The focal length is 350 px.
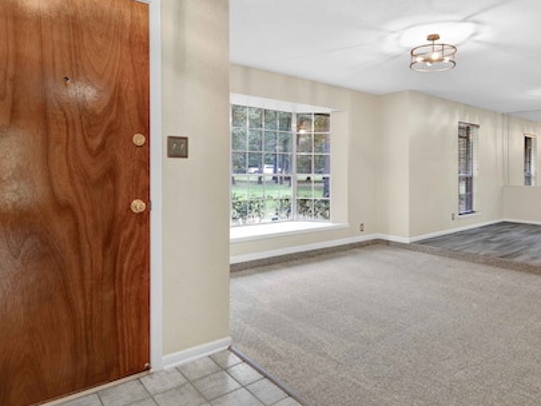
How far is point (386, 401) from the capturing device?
6.46 feet

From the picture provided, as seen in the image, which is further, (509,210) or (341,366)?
(509,210)

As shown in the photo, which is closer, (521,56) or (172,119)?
(172,119)

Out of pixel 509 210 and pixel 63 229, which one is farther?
pixel 509 210

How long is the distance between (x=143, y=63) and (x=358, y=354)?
232cm

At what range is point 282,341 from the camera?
2659 millimetres

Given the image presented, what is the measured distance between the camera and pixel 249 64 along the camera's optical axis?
4.48 metres

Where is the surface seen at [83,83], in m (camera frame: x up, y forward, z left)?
(0.64, 1.84, 0.99)

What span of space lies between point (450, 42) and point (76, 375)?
4255 millimetres

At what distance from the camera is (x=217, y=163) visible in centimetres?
234

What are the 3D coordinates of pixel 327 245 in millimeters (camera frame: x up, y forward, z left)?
(-634, 5518, -888)

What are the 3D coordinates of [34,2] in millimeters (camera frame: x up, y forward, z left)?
(997, 1704, 1168)

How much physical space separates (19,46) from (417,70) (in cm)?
402

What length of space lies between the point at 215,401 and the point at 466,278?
11.5 feet

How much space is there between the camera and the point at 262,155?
205 inches

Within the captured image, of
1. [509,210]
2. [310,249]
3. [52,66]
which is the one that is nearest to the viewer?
[52,66]

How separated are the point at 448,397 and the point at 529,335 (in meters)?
1.25

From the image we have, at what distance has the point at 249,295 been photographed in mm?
3636

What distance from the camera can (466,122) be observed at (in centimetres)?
683

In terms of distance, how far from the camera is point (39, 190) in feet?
5.76

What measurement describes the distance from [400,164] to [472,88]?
64.0 inches

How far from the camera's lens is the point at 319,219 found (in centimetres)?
580

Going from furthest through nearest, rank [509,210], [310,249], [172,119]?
[509,210]
[310,249]
[172,119]
